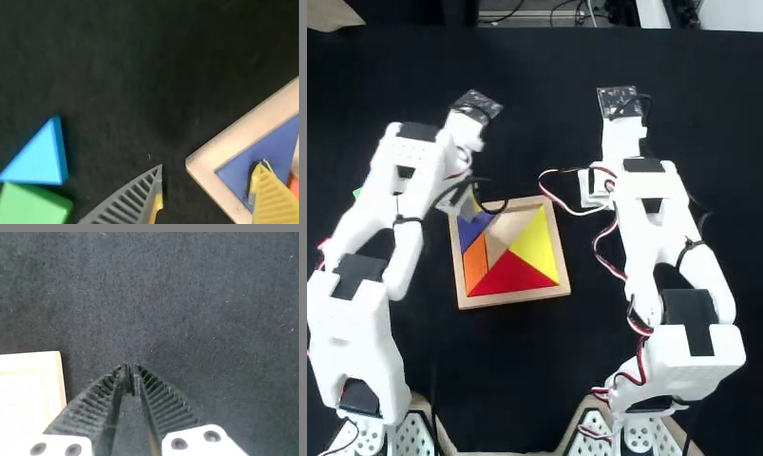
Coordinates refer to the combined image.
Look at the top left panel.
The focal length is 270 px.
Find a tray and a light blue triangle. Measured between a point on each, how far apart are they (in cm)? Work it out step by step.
Tray: at (234, 144), depth ≈ 12.2 cm
Light blue triangle: at (40, 156), depth ≈ 13.1 cm
Gap in the image plane ≈ 9.2 cm
Depth gap = 13.1 - 12.2 = 0.9 cm
Total distance = √(gap in the image plane² + depth gap²) = √(9.2² + 0.9²) = 9.2 cm
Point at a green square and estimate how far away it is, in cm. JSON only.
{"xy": [28, 213], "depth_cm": 14.1}
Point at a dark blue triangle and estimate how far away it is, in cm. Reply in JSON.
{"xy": [281, 153], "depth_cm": 12.3}
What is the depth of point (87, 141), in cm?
13.5
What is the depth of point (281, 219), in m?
0.091
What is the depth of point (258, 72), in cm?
11.7
